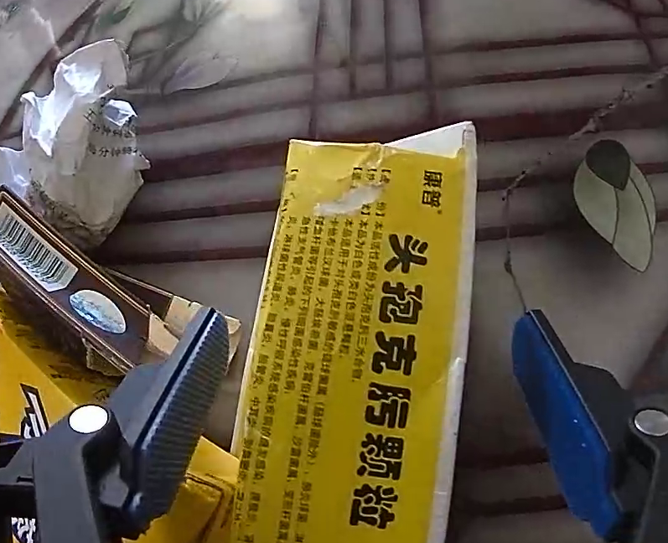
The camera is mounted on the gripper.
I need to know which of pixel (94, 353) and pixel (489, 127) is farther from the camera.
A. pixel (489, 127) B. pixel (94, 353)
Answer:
A
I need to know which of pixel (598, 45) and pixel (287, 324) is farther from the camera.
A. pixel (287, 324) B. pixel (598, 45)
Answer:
B
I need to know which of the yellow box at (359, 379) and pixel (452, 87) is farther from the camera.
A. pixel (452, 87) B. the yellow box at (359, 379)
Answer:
A
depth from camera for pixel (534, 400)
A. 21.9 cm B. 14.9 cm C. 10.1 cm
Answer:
C
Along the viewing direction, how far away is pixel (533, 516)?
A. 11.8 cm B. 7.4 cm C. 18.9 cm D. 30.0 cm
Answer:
A
